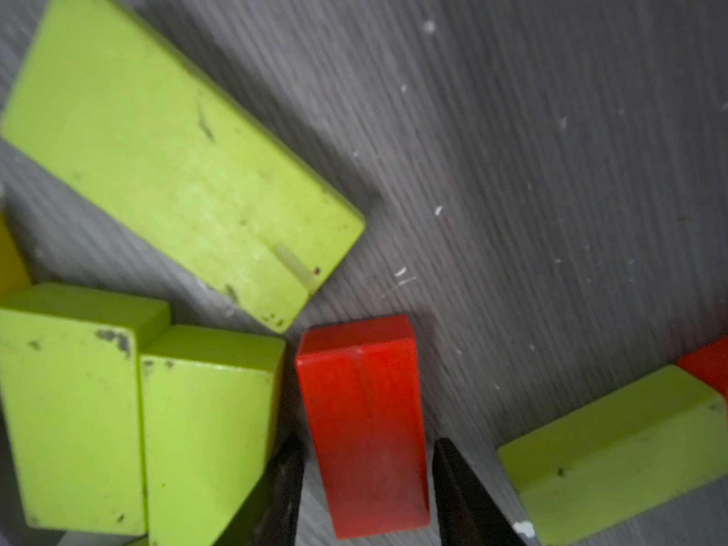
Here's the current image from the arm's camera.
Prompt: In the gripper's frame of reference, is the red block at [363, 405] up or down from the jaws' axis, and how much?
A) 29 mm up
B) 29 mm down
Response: A) 29 mm up

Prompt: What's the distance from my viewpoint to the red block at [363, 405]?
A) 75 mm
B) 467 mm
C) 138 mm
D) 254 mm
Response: A) 75 mm

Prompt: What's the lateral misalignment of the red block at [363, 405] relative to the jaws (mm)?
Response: 3 mm left

